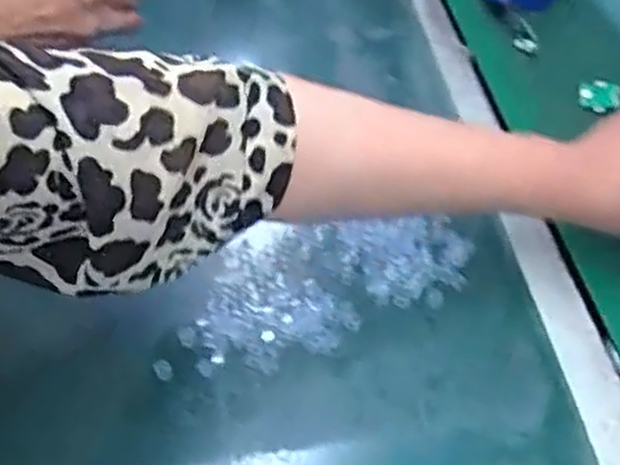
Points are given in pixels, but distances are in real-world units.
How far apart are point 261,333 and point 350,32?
342 millimetres

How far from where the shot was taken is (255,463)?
0.410m

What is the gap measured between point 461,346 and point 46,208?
0.250 metres

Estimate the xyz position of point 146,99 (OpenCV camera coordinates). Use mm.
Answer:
(-71, -58, 338)

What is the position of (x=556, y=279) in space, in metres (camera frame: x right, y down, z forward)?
(0.160, 0.030, 0.488)

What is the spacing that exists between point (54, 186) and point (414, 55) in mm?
411

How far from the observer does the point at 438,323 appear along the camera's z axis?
463 millimetres

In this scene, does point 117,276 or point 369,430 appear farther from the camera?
point 369,430

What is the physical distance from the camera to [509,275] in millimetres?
479

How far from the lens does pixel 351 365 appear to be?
0.446 metres

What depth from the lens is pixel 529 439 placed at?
411 millimetres

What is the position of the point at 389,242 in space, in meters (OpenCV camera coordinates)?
(0.052, 0.007, 0.499)

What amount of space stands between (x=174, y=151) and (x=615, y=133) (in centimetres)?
27.2

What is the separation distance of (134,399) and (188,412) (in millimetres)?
31

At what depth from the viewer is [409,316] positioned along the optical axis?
0.468 metres

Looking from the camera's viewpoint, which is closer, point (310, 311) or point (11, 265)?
point (11, 265)

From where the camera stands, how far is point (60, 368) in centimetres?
44.0

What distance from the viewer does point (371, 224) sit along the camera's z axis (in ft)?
1.671

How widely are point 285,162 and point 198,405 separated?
5.87 inches

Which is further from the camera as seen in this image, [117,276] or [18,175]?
[117,276]

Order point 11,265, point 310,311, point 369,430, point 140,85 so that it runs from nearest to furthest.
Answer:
point 140,85, point 11,265, point 369,430, point 310,311

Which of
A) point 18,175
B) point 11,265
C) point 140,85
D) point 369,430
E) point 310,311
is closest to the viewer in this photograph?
point 18,175

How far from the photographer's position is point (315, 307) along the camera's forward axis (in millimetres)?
470
